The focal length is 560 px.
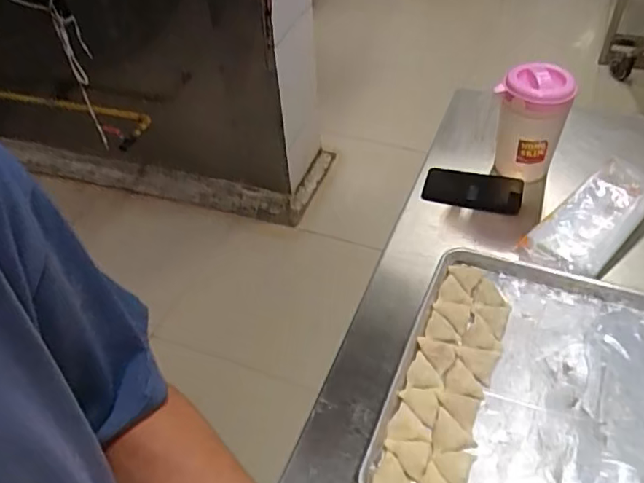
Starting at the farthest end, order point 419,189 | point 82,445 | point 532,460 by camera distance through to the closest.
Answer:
point 419,189 → point 532,460 → point 82,445

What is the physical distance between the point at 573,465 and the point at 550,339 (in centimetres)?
18.1

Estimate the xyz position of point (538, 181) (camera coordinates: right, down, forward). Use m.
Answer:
(0.402, -0.111, 1.028)

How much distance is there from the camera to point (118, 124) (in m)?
2.214

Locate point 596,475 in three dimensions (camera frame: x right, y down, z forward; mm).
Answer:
(316, 269, 636)

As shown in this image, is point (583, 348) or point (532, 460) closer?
point (532, 460)

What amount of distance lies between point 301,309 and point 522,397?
157.2 cm

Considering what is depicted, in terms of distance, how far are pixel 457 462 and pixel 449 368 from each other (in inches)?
4.94

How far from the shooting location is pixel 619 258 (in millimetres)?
884

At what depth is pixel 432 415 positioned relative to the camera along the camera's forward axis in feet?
2.244

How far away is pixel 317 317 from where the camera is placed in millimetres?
2220

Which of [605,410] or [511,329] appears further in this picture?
[511,329]

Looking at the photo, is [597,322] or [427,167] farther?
[427,167]

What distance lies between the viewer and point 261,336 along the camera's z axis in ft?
7.251

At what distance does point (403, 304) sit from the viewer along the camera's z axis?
84.5 centimetres

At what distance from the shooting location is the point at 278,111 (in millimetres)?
2056

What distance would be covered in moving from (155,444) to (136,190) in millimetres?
2465

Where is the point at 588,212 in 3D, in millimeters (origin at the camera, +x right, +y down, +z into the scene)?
(459, -50, 950)

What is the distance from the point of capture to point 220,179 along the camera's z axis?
2.482 meters

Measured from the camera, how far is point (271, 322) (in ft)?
7.341

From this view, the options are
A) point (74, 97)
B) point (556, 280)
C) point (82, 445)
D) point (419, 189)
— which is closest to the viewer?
point (82, 445)

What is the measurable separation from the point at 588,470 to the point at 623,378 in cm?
15.0

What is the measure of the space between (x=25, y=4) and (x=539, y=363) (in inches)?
80.71
